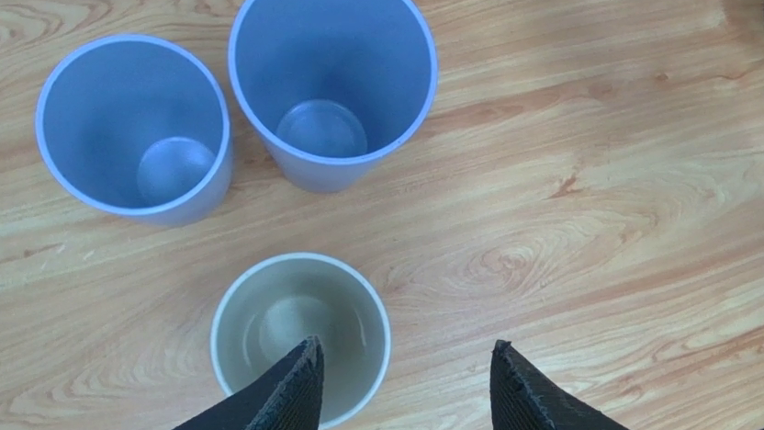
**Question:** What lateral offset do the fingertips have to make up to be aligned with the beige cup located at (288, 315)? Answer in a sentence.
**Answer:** Measured sideways from the fingers, the position of the beige cup located at (288, 315) is 7.3 cm to the left.

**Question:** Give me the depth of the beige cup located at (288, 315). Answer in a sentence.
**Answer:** Relative to the camera, the beige cup located at (288, 315) sits at a depth of 36.2 cm.

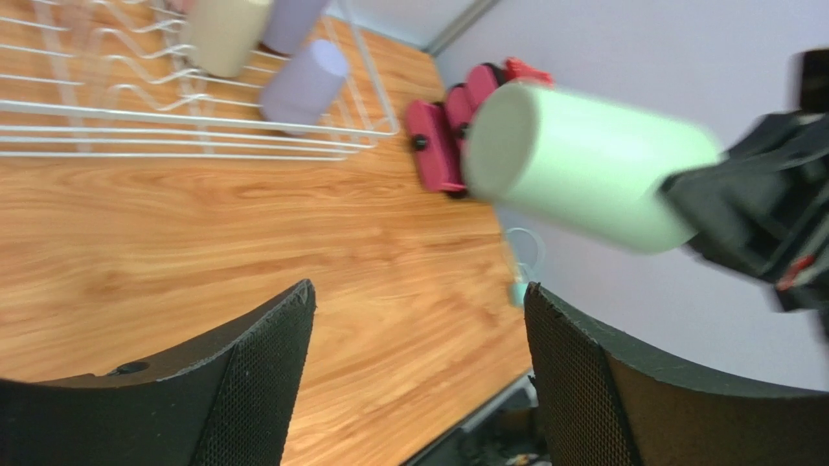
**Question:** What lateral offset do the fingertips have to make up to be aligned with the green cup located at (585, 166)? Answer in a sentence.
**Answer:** Measured sideways from the fingers, the position of the green cup located at (585, 166) is 8.1 cm to the right.

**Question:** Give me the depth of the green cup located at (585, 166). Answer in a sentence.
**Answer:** Relative to the camera, the green cup located at (585, 166) sits at a depth of 20.5 cm.

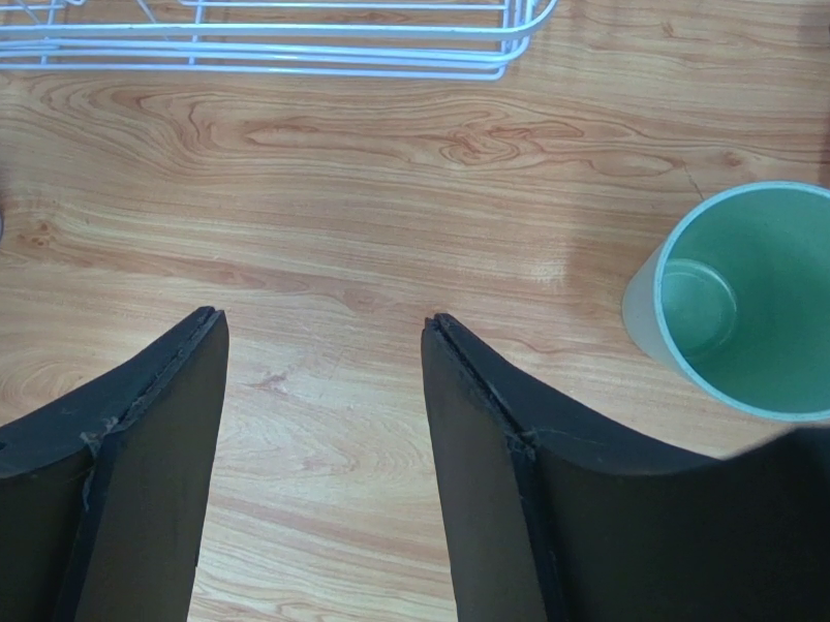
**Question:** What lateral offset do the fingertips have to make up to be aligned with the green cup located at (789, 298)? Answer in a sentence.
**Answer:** Measured sideways from the fingers, the position of the green cup located at (789, 298) is 22.0 cm to the right.

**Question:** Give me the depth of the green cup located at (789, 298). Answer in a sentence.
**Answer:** Relative to the camera, the green cup located at (789, 298) sits at a depth of 30.9 cm.

